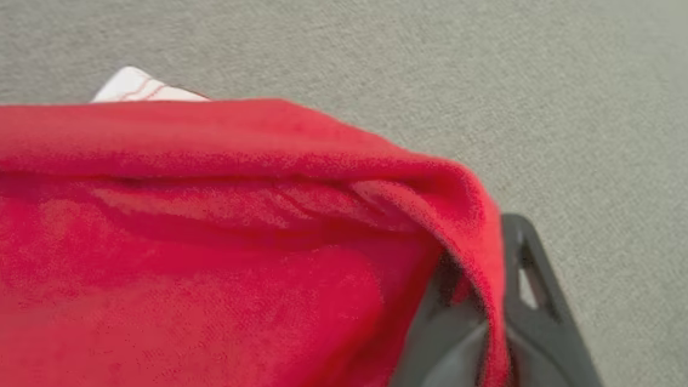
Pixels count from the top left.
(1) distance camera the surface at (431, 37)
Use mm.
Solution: approximately 336 millimeters
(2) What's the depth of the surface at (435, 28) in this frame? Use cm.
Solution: approximately 34.2 centimeters
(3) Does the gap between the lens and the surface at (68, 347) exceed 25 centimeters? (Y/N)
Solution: N
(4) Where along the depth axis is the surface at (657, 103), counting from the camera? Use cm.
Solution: approximately 40.2 centimeters
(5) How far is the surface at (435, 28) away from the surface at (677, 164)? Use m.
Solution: approximately 0.199 meters
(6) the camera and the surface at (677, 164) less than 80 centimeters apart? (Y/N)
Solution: Y
